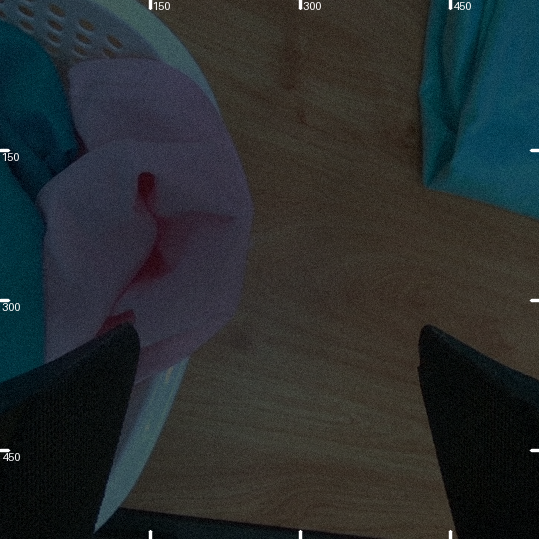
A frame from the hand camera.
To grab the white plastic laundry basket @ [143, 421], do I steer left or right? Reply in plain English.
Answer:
Horizontally, the white plastic laundry basket @ [143, 421] is offset from the gripper to the left.
